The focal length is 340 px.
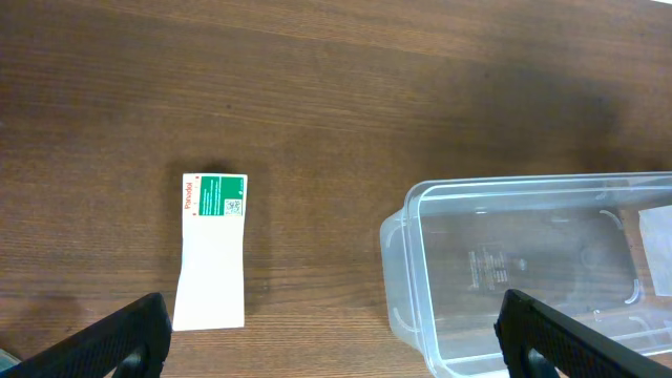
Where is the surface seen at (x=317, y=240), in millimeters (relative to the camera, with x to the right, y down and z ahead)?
(-17, 47, 313)

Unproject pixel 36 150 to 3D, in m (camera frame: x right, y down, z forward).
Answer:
(-0.254, -0.033, 0.285)

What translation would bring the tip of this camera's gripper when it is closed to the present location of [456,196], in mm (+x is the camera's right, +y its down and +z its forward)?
(96, -28, 175)

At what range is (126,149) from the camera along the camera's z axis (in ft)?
0.98

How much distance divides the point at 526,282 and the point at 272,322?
25.4cm

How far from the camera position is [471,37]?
415mm

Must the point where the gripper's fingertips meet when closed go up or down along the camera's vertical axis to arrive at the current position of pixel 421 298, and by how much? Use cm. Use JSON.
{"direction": "down", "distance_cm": 3.6}

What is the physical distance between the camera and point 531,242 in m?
0.36

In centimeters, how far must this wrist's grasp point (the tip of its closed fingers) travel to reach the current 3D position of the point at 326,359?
22.3

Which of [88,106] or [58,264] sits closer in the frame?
[58,264]

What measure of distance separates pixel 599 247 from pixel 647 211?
0.197 ft

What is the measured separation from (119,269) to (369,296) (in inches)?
8.32

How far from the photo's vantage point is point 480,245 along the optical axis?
34.4 centimetres

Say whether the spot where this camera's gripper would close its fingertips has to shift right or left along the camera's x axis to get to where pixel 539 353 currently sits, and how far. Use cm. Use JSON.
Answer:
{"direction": "right", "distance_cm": 4.8}

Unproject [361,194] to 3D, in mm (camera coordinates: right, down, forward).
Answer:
(24, 5, 333)

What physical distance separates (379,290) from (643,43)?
0.52 m

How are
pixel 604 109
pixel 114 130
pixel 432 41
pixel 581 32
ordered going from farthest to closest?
pixel 581 32, pixel 604 109, pixel 432 41, pixel 114 130

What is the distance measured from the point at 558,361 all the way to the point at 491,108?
1.219 feet

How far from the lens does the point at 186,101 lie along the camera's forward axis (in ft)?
1.06

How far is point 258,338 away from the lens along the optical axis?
0.926 feet

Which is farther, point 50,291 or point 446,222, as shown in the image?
point 446,222

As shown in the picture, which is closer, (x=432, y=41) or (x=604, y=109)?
(x=432, y=41)

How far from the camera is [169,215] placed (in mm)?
293

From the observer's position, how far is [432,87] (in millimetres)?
383

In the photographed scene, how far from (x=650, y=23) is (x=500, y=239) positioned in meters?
0.43

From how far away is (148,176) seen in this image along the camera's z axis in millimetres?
297

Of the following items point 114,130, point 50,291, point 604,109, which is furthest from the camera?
point 604,109
